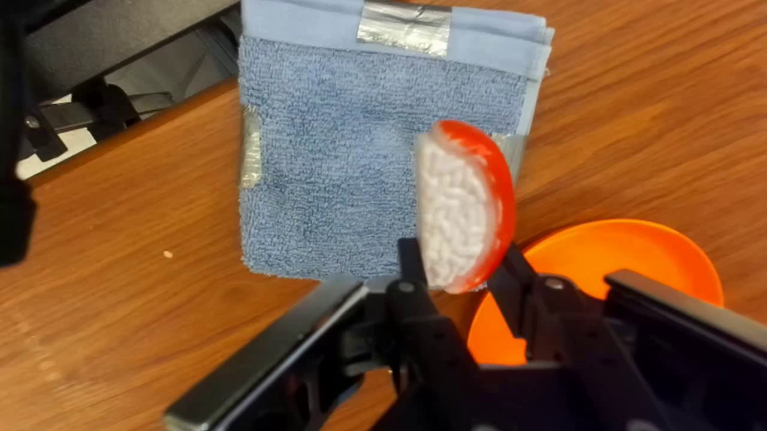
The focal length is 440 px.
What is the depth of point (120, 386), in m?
0.32
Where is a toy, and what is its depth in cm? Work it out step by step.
Location: (455, 206)
Edge pixels: (463, 122), (467, 291)
Span in the image = sqrt((467 - 463)^2 + (291 - 122)^2) = 169 px
Actual span: about 5.6 cm
Distance = focal length * actual span / span in the image = 440 * 5.6 / 169 = 14.6 cm
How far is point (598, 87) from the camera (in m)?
0.27
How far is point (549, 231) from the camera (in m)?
0.30
